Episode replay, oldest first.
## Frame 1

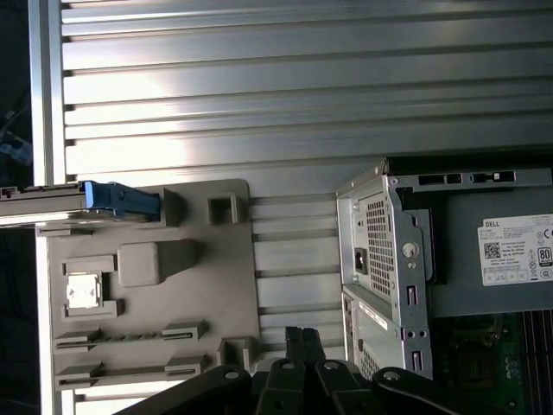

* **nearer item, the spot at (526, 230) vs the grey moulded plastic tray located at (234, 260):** The spot at (526, 230).
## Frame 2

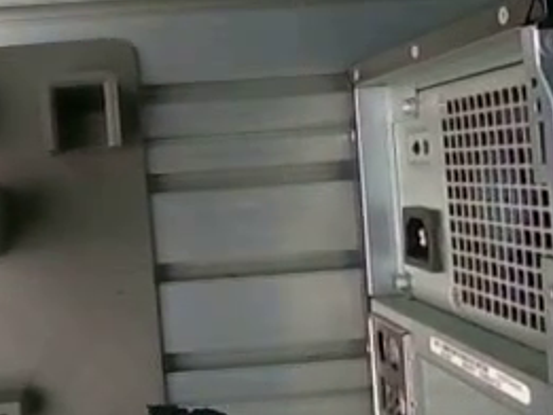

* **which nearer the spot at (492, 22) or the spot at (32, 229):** The spot at (492, 22).
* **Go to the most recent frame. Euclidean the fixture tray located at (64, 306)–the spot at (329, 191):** 128 mm.
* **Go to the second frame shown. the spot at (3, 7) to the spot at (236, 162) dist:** 125 mm.
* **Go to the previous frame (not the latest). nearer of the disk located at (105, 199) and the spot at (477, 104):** The disk located at (105, 199).
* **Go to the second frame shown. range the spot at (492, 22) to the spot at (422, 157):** 112 mm.
